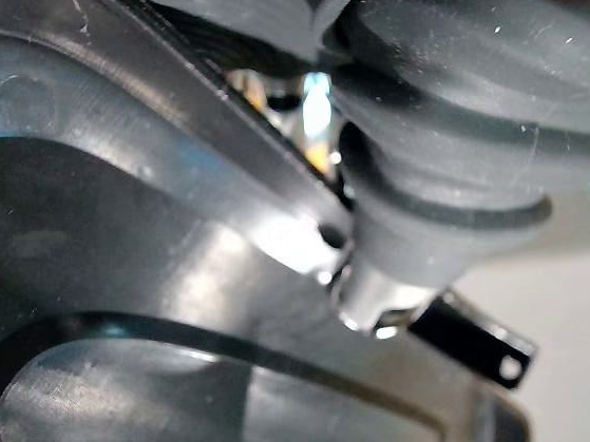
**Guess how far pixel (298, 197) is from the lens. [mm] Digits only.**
93

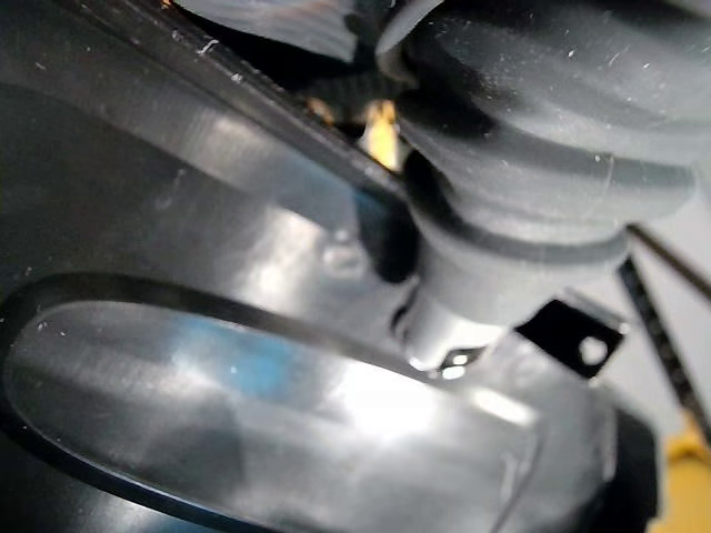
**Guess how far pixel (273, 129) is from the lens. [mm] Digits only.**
84

